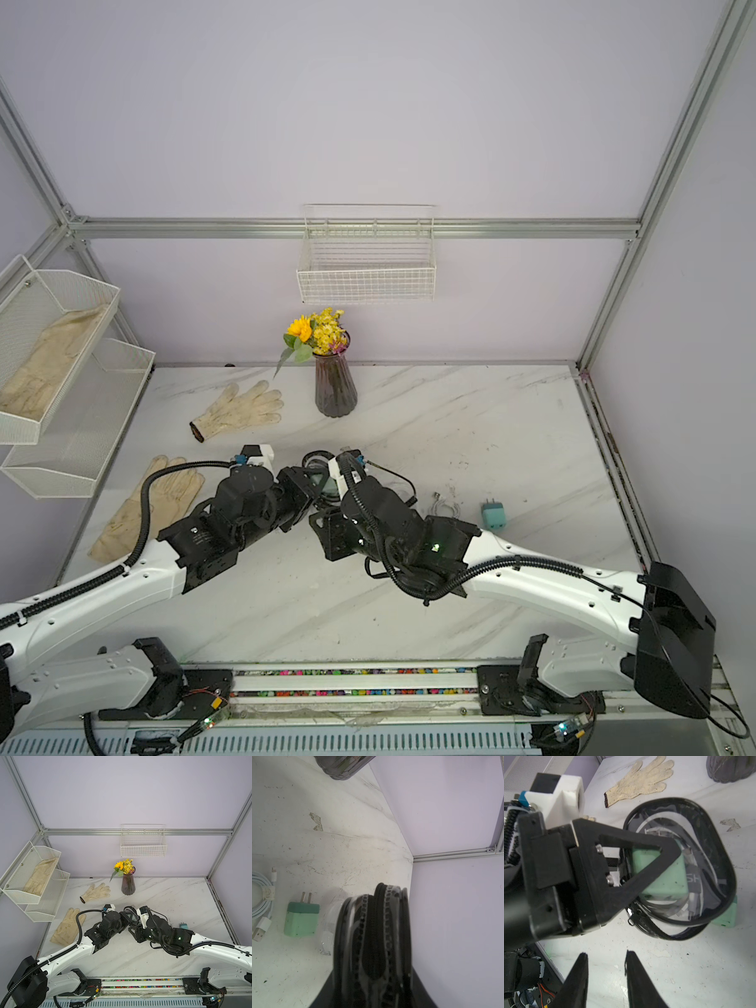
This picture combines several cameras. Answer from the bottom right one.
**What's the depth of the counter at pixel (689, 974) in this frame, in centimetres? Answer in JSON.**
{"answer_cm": 24.6}

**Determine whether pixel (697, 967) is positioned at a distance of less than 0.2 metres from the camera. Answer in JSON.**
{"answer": false}

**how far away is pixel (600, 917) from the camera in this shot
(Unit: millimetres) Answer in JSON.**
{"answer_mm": 74}

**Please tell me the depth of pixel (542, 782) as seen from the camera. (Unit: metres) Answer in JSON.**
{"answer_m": 0.118}

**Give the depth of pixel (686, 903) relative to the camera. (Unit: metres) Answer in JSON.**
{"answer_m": 0.119}

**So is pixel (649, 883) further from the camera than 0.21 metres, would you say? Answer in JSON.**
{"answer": false}

